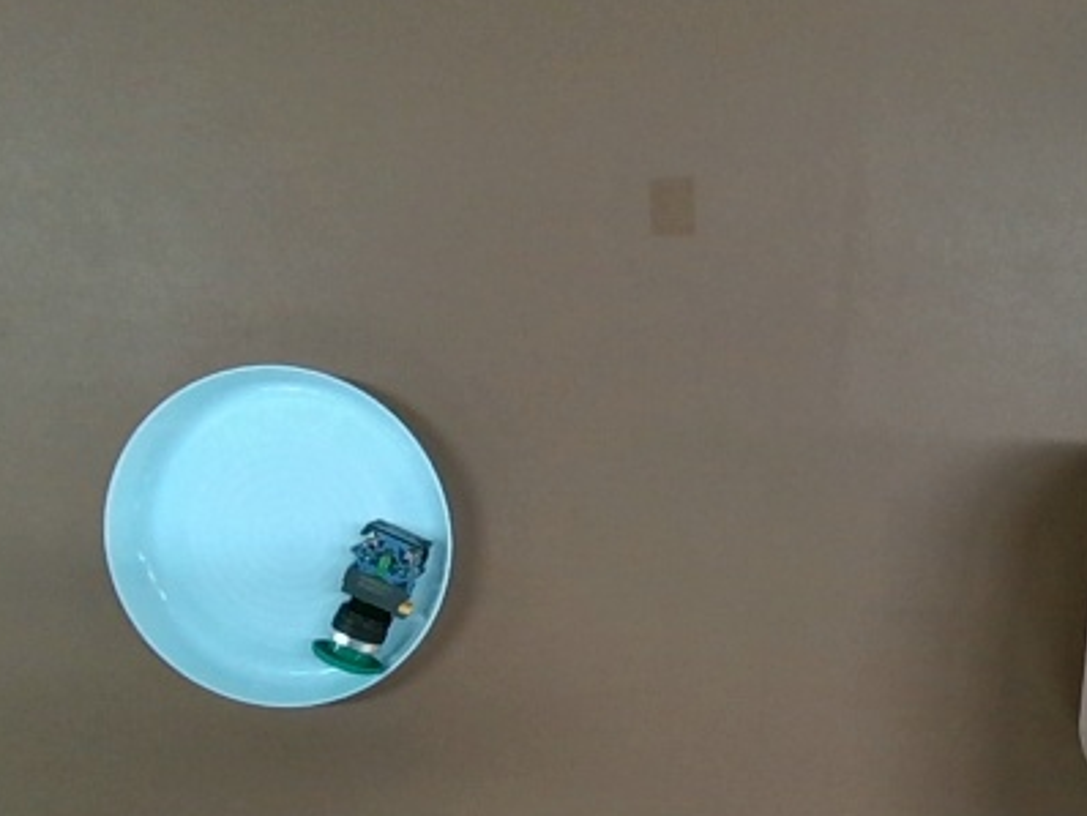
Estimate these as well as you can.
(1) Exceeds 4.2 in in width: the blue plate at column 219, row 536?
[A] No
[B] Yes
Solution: [B] Yes
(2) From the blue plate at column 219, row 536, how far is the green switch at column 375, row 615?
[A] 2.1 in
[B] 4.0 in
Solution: [B] 4.0 in
